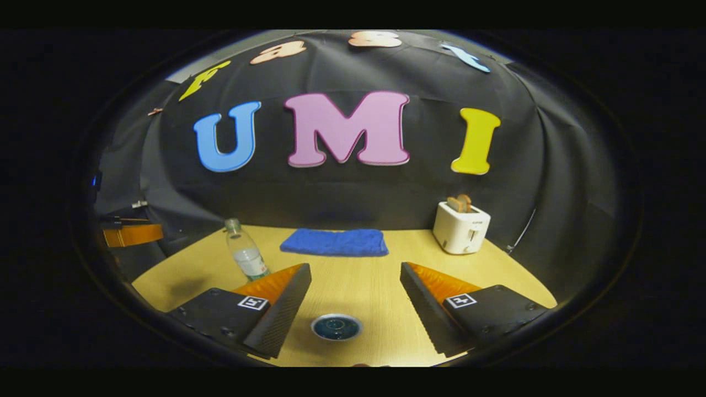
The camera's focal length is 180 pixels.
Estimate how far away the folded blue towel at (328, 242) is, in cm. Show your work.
Physical span ≈ 35.7 cm
Edge pixels: (282, 242), (385, 243)
Span in pixels = √((385 − 282)² + (243 − 242)²) = 103 px
Distance from the camera = focal length × physical span ÷ span in pixels = 180 × 35.7 ÷ 103 = 62.4 cm
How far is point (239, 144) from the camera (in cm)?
52.4
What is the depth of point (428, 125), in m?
0.495
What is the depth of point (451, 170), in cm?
55.5
